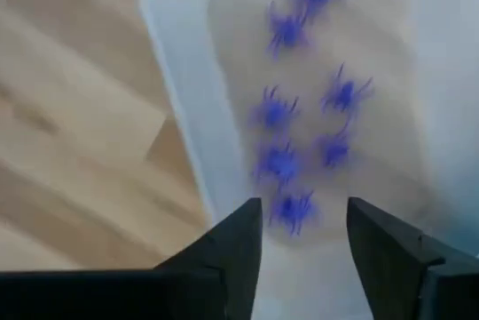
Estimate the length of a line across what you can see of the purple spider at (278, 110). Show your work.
Real size ≈ 2.1 cm
Edges: (262, 101), (292, 118)
Size in pixels = sqrt((292 - 262)^2 + (118 - 101)^2) = 34 px
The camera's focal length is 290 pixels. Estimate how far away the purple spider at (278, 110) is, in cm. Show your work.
Distance from the camera = focal length * real size / size in pixels = 290 * 2.1 / 34 = 17.9 cm
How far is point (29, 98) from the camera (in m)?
0.184
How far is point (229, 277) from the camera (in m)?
0.061
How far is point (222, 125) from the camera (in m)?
0.182
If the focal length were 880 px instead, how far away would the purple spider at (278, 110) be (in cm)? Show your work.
Distance from the camera = focal length * real size / size in pixels = 880 * 2.1 / 34 = 54.4 cm
